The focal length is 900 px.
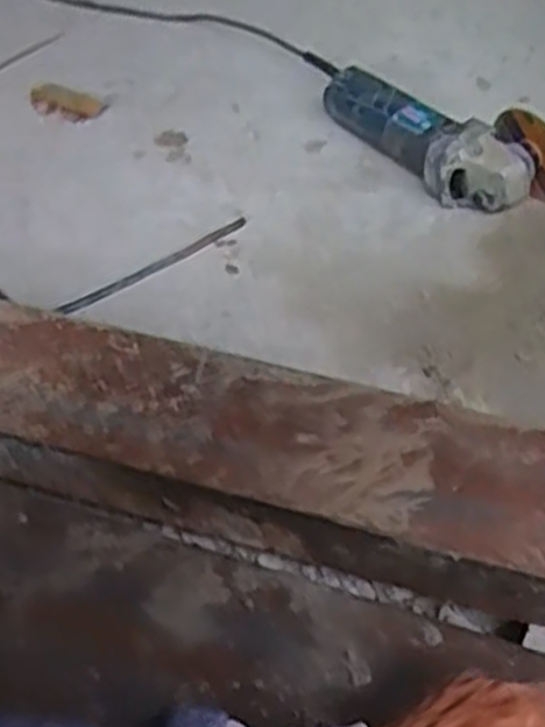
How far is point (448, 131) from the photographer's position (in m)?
0.88

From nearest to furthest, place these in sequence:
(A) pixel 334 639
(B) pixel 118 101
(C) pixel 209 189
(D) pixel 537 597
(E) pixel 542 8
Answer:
1. (A) pixel 334 639
2. (D) pixel 537 597
3. (C) pixel 209 189
4. (B) pixel 118 101
5. (E) pixel 542 8

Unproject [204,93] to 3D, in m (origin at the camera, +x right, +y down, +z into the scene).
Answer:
(-0.076, -0.300, 1.033)

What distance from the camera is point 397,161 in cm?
92.2

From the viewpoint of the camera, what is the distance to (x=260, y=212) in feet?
2.95

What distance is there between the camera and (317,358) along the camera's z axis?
2.542ft

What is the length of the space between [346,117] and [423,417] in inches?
17.93

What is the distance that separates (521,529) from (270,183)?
492 mm

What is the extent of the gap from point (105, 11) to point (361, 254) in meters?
0.56

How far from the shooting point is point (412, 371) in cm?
76.2

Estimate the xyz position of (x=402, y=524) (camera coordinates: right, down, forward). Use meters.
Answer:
(0.081, 0.100, 0.556)

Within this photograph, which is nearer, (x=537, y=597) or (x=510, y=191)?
(x=537, y=597)

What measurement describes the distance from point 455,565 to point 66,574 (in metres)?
0.23

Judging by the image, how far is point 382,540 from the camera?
55.4 centimetres

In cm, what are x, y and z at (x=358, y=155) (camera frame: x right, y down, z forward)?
(9.0, -21.6, 95.6)

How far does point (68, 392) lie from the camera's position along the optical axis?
2.072ft

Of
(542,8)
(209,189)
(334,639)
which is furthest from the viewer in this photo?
(542,8)

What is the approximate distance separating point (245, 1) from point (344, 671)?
103.5 centimetres

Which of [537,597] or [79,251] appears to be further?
[79,251]

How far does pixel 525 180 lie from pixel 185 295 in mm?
338

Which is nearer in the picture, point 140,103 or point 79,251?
point 79,251

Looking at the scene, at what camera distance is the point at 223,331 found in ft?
2.58

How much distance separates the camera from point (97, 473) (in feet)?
1.95
